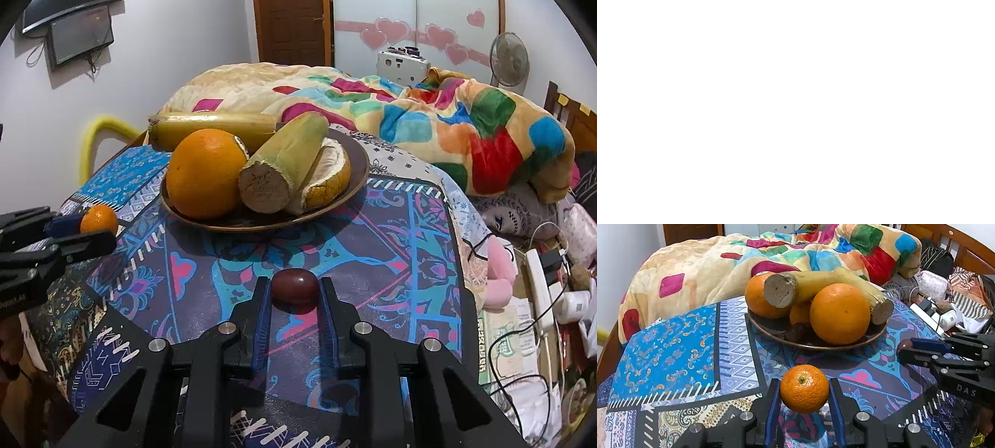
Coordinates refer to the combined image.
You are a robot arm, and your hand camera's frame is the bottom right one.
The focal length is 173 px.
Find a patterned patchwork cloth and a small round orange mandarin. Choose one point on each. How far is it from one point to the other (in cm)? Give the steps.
Patterned patchwork cloth: pixel (672, 355), depth ≈ 17.5 cm
Small round orange mandarin: pixel (804, 388), depth ≈ 10.0 cm
Gap in the image plane ≈ 17.2 cm
Depth gap = 17.5 - 10.0 = 7.5 cm
Straight-line distance = √(gap in the image plane² + depth gap²) = √(17.2² + 7.5²) = 18.8 cm
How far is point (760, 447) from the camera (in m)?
0.062
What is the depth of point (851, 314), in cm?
15.3
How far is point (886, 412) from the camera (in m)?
0.135
